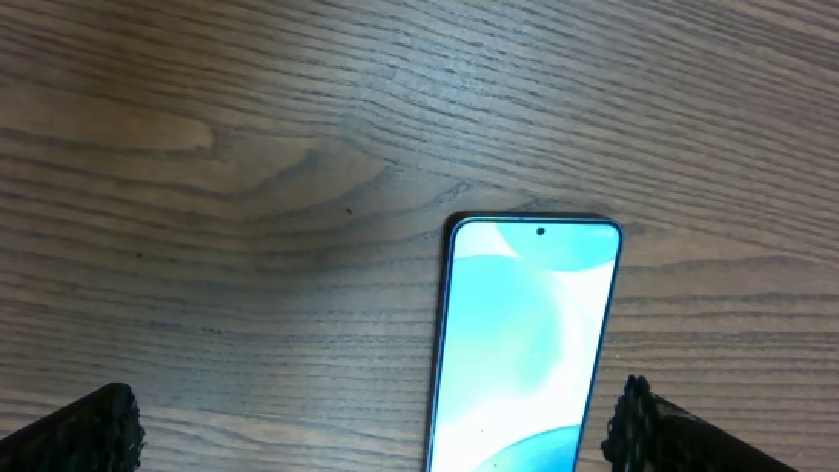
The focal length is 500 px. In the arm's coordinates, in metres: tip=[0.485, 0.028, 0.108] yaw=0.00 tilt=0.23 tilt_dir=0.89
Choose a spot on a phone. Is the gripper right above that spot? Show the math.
Phone: at (530, 263)
Spot straight below the gripper: (340, 244)
Offset right in the picture ≈ 0.078 m
Offset up in the picture ≈ -0.008 m
Picture right, in the arm's axes = (cos(yaw), sin(yaw)) = (cos(0.00), sin(0.00)) = (1.000, 0.000)
Picture up, in the arm's axes = (-sin(yaw), cos(yaw)) = (0.000, 1.000)
Move = offset right × picture right + offset up × picture up = 0.078 × (1.000, 0.000) + (-0.008) × (0.000, 1.000) = (0.078, -0.008) m
New position = tip + move = (0.485, 0.028) + (0.078, -0.008) = (0.563, 0.020) m
Distance to move = √(0.078² + (-0.008)²) = 0.078 m
Lined up (within 0.02 m)? 0.078 ≥ 0.02, so no
